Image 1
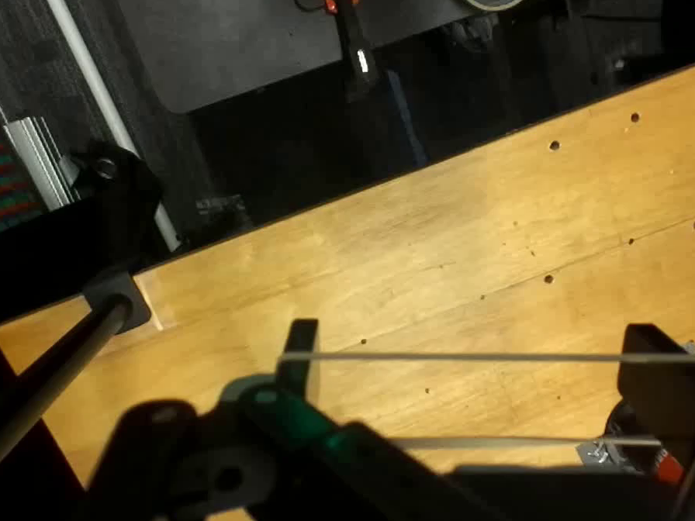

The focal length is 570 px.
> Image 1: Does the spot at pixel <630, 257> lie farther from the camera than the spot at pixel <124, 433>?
Yes
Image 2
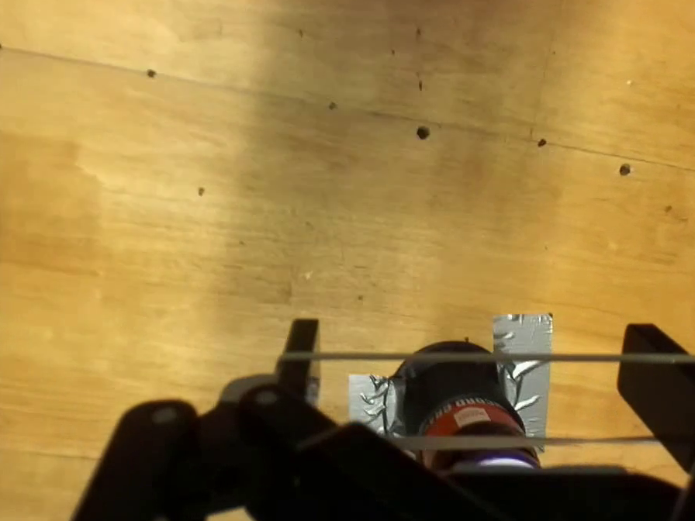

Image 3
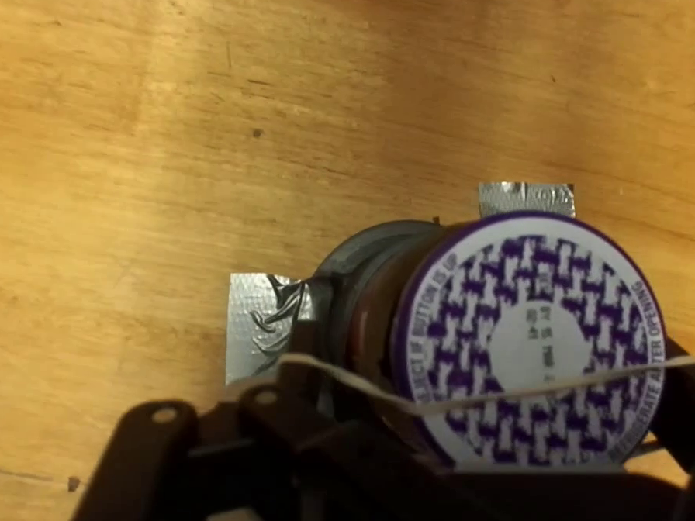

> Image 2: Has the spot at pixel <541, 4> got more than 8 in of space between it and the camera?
Yes
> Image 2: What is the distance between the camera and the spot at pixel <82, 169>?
~16.3 in
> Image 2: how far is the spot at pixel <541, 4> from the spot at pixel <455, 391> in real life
~11.0 in
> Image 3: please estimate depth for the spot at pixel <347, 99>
~10.5 in
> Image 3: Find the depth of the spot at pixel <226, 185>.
~10.2 in
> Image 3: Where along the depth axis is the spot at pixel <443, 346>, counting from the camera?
~4.9 in
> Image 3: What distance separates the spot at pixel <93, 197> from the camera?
~9.9 in
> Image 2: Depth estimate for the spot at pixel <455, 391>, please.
~15.7 in
